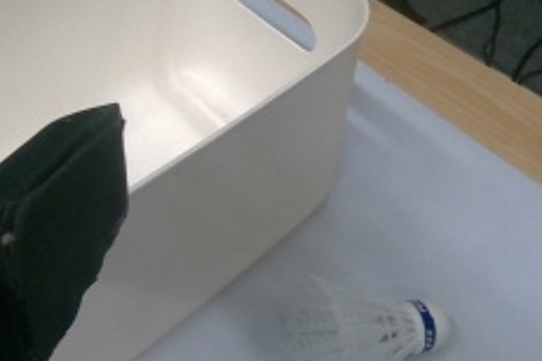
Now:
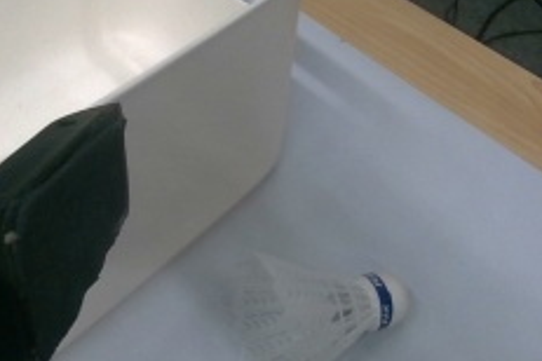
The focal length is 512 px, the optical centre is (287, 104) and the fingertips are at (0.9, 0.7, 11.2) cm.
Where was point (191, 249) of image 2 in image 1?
[249, 272]
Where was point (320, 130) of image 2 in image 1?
[367, 166]
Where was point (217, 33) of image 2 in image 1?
[292, 86]
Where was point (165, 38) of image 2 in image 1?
[227, 77]
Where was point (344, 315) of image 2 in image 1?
[391, 337]
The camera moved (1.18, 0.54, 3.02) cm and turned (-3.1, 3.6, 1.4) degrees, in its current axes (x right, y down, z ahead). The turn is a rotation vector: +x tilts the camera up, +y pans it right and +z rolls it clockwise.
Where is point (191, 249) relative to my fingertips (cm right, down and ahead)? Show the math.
Match in image 1: (249, 272)
Lens distortion: small
With the camera's turn undone = (249, 272) rotated by (3.1, -3.6, -1.4) degrees = (221, 244)
Shift in x = 221 - 191 = 30 px
Pixels from centre = 221 - 287 = -66 px
Depth = (focal length × move right - pixels from centre × move ahead) / shift = (512 × 1.18 - (-66) × 3.02) / 30 = (604.16 - (-199.32)) / 30 = 803.48 / 30 = 26.8 cm
Right of the camera = (x - centre x) × depth / focal length = (191 - 287) × 26.8 / 512 = -5.0 cm
Down from the camera = (y - centre y) × depth / focal length = (249 - 104) × 26.8 / 512 = 7.6 cm
From the fingertips = (right, down, depth) - fingertips = (-5.0, 7.6, 26.8) - (0.9, 0.7, 11.2) = (-5.9, 6.9, 15.6) cm
Between the fingers? no
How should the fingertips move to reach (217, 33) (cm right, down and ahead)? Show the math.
Match in image 1: (292, 86)
Lens distortion: small
With the camera's turn undone = (292, 86) rotated by (3.1, -3.6, -1.4) degrees = (259, 58)
Shift in x = 259 - 217 = 42 px
Pixels from centre = 259 - 287 = -28 px
Depth = (focal length × move right - pixels from centre × move ahead) / shift = (512 × 1.18 - (-28) × 3.02) / 42 = (604.16 - (-84.56)) / 42 = 688.72 / 42 = 16.4 cm
Right of the camera = (x - centre x) × depth / focal length = (217 - 287) × 16.4 / 512 = -2.2 cm
Down from the camera = (y - centre y) × depth / focal length = (33 - 104) × 16.4 / 512 = -2.3 cm
From the fingertips = (right, down, depth) - fingertips = (-2.2, -2.3, 16.4) - (0.9, 0.7, 11.2) = (-3.1, -3.0, 5.2) cm
Between the fingers? no
